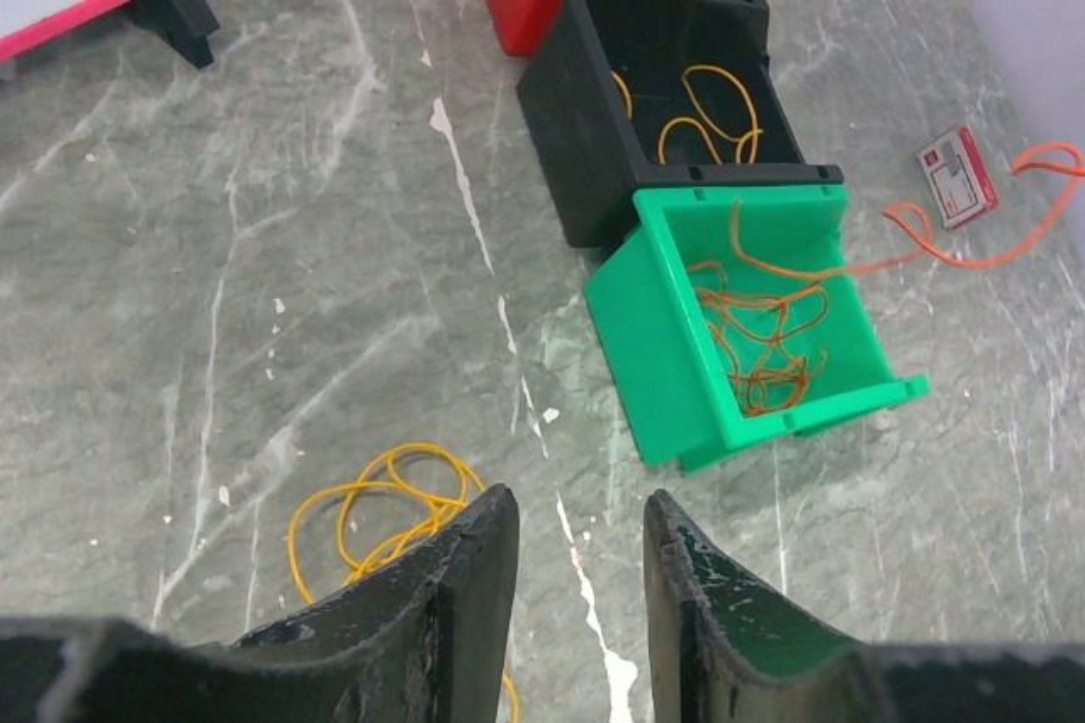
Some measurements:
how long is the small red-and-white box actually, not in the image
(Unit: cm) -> Looks like 7.1 centimetres.
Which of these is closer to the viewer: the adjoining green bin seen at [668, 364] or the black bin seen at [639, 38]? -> the adjoining green bin
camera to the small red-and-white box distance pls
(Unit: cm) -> It's 56.9 centimetres away.
